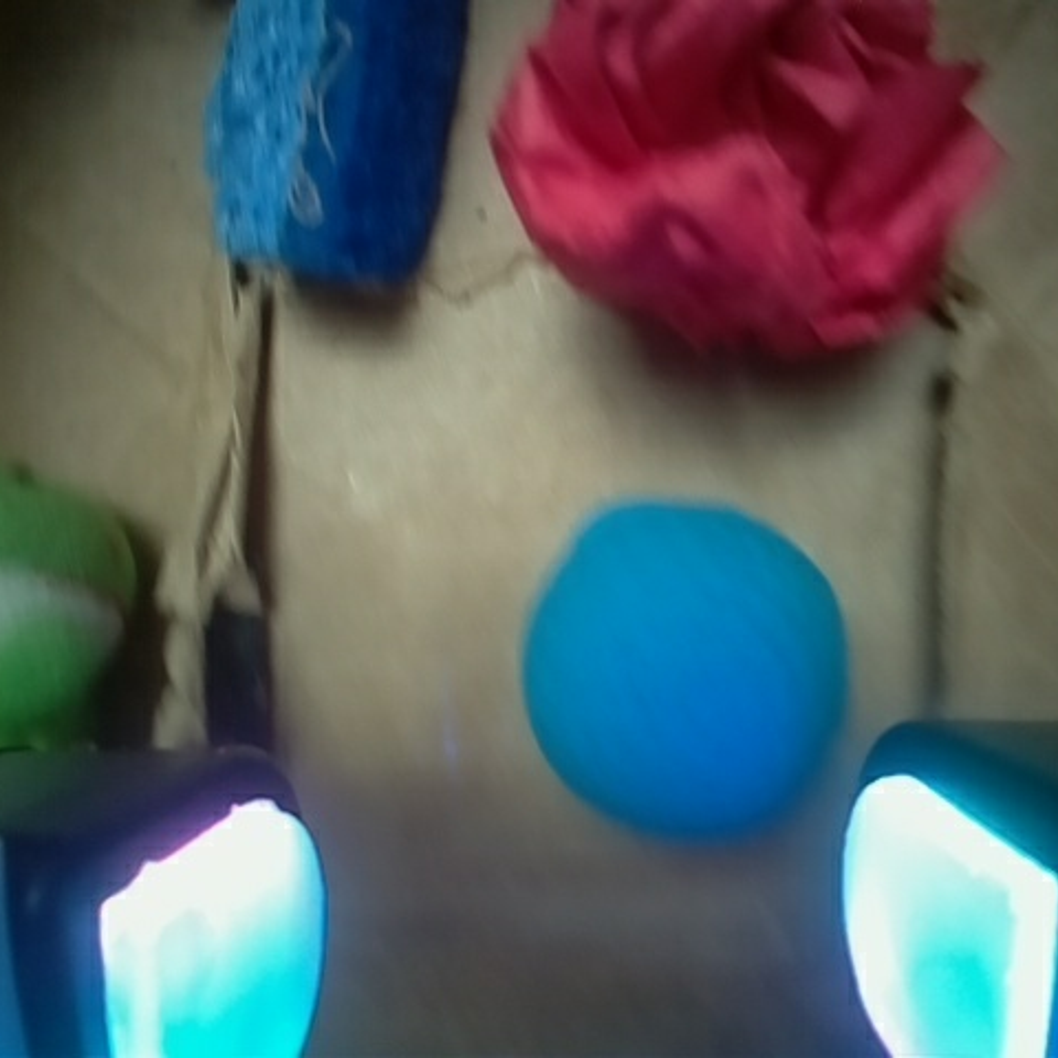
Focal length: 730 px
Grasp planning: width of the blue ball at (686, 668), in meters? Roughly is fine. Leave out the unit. 0.04
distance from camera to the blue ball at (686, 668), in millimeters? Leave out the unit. 80
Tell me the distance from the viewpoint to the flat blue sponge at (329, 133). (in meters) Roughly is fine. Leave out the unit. 0.09
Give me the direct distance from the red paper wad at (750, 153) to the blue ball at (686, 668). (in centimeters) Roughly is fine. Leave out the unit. 5
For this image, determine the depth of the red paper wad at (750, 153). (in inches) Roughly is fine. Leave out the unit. 3
